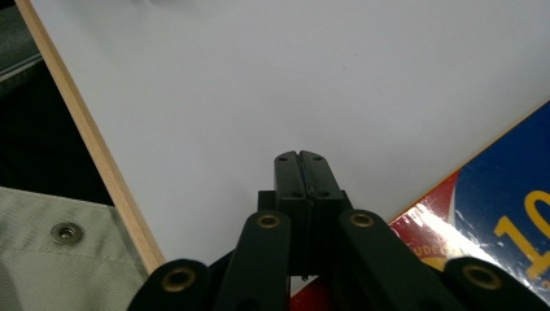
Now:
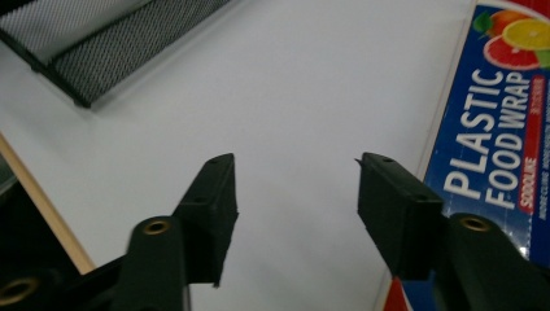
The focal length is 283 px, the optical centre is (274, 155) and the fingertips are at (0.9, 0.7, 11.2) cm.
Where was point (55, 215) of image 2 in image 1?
[84, 116]
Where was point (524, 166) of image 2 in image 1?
out of view
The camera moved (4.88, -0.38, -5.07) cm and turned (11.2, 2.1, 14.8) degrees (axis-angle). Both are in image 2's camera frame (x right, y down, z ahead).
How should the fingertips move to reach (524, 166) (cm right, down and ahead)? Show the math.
Match in image 1: out of view, so can't triangulate
Depth: about 12.3 cm
Right of the camera = (x - centre x) * depth / focal length = (524 - 274) * 12.3 / 283 = 10.9 cm
Down from the camera = (y - centre y) * depth / focal length = (166 - 155) * 12.3 / 283 = 0.5 cm
Offset = (right, down, depth) - fingertips = (10.9, 0.5, 12.3) - (0.9, 0.7, 11.2) = (10.0, -0.2, 1.1) cm
Would closing now pinch that exact spot? no
